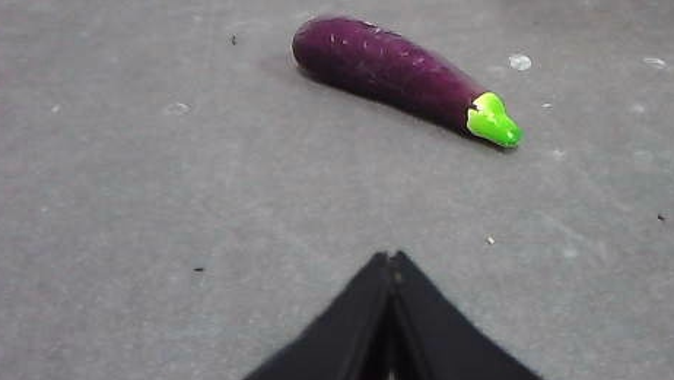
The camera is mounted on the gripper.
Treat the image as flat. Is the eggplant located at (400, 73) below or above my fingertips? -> above
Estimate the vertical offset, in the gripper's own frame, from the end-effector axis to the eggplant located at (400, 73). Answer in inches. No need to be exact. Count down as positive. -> 1
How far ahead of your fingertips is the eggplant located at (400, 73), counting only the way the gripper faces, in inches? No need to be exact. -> 11
